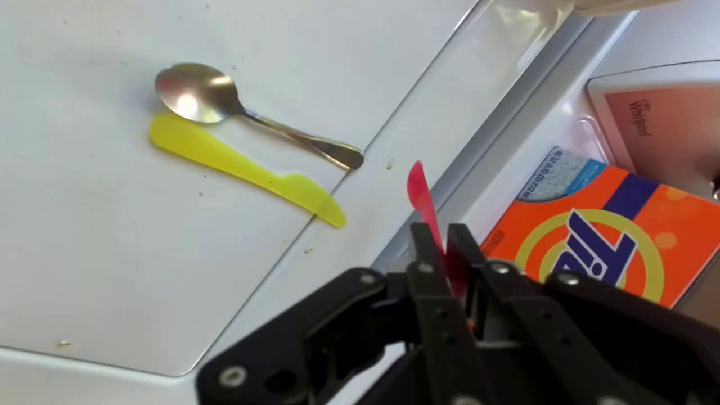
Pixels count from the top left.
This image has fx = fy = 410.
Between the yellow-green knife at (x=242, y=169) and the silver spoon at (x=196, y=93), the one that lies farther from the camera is the yellow-green knife.
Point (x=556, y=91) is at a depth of 43.0cm.
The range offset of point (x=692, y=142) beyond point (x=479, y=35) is 5.7cm.
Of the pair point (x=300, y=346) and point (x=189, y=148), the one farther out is point (x=189, y=148).
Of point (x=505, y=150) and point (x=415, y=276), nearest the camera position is point (x=415, y=276).
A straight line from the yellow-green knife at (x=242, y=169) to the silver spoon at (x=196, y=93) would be 6.2cm long.
